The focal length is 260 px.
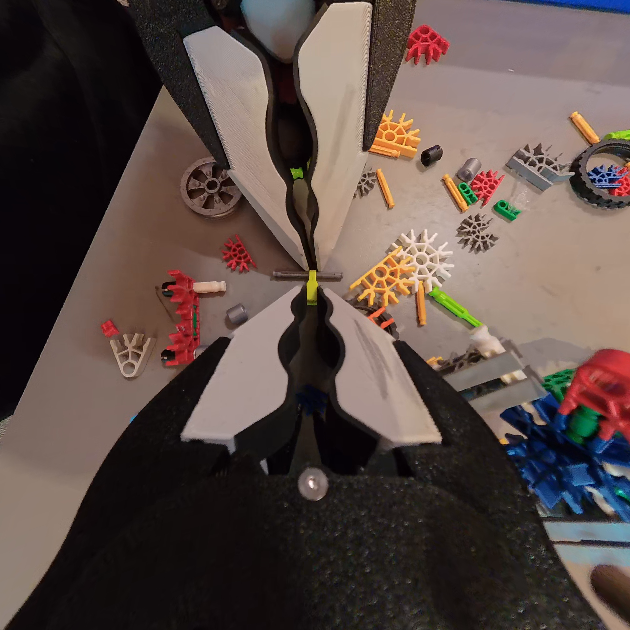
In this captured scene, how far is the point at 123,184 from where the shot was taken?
167 millimetres

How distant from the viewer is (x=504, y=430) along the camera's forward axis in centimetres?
14.4

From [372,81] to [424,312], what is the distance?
0.11 m

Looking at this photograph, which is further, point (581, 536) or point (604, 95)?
point (604, 95)

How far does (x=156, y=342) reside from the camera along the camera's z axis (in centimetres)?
15.3

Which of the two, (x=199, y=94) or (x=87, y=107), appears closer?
(x=199, y=94)

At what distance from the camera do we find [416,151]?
16.3 centimetres

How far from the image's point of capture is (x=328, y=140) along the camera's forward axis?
0.11m

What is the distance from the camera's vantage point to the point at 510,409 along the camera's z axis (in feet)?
0.29

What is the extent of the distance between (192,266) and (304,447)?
0.406 ft

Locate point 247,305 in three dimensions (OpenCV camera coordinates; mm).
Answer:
(-40, -6, 156)

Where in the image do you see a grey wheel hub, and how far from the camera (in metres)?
(209, 186), 0.165 metres

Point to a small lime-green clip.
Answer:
(311, 288)

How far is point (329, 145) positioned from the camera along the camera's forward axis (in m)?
0.11

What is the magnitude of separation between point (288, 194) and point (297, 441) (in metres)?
0.13

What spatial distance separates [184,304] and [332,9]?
13.4 centimetres

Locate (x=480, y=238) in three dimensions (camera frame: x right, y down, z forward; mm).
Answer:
(100, -46, 159)

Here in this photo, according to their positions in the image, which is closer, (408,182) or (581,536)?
(581,536)

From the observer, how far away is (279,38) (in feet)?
0.34
